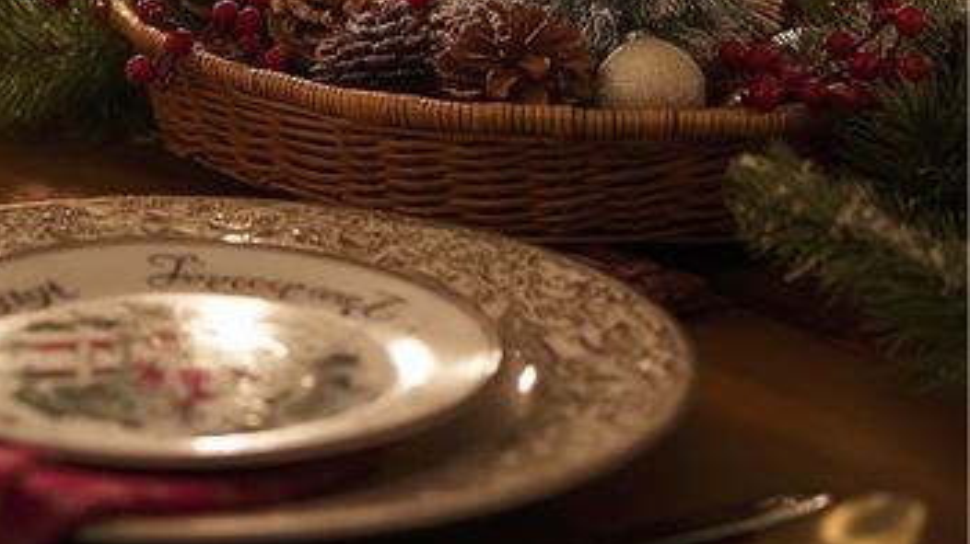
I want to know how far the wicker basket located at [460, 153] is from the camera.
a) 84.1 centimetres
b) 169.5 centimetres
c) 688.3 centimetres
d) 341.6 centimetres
b)

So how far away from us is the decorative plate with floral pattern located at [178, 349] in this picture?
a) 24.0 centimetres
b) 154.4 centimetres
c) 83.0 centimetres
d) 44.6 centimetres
b)

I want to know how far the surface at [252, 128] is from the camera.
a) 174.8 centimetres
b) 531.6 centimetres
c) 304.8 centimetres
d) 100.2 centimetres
a)

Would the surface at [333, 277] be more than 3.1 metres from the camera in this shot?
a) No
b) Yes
a)

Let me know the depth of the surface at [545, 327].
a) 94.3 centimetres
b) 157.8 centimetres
b)

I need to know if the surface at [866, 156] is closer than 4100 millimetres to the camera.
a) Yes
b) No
a)

